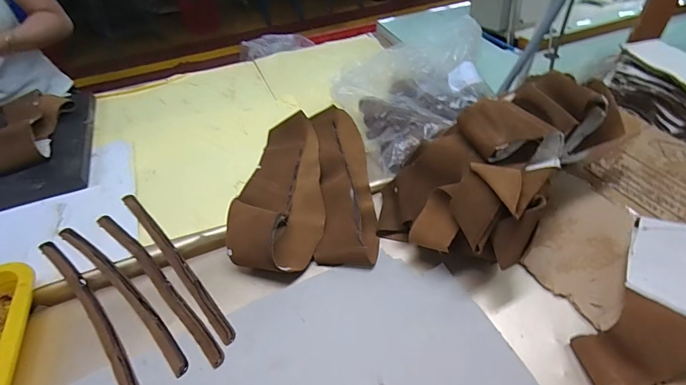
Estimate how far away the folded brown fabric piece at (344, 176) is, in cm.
63.5
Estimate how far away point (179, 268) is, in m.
0.54
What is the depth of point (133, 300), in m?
0.51
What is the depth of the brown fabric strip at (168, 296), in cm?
52.5
